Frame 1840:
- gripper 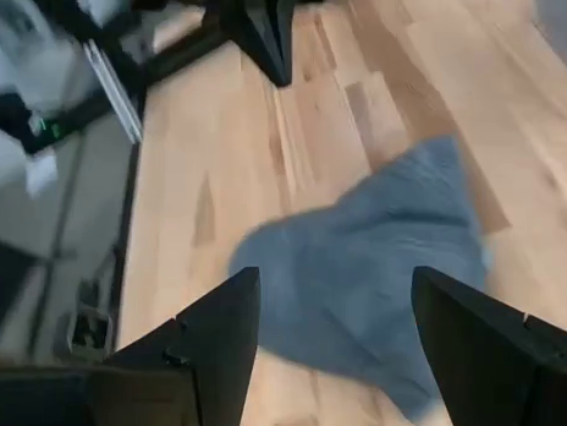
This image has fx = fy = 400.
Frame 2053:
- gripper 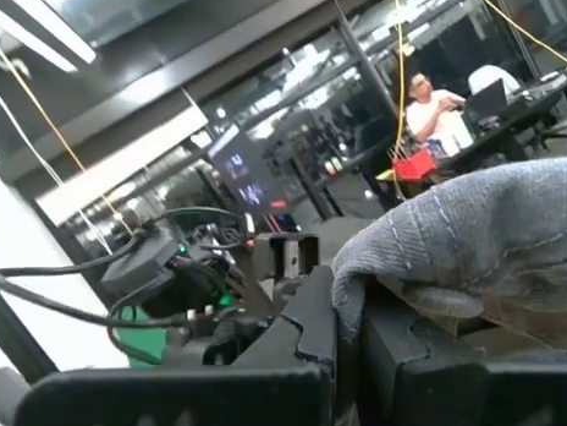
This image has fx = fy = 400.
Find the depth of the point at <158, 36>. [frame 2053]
3707 millimetres
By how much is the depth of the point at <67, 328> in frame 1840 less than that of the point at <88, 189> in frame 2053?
3408 millimetres
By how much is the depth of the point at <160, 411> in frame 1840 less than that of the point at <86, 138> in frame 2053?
3650 millimetres
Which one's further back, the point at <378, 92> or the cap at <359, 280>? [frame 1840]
the point at <378, 92>
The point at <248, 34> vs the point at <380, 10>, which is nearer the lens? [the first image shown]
the point at <248, 34>
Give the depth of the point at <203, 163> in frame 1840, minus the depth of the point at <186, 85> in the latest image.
-3369 millimetres
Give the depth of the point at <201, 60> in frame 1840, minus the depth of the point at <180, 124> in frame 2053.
-3285 millimetres
